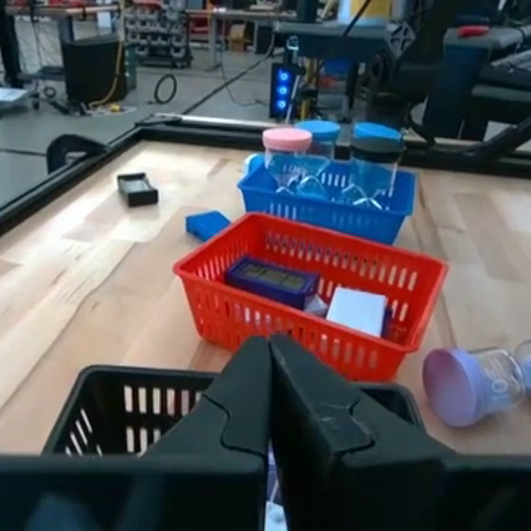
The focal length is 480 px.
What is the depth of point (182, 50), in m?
5.436
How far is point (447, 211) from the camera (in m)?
0.542
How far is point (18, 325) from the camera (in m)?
0.341
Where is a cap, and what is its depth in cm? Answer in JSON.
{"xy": [283, 139], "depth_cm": 41.5}
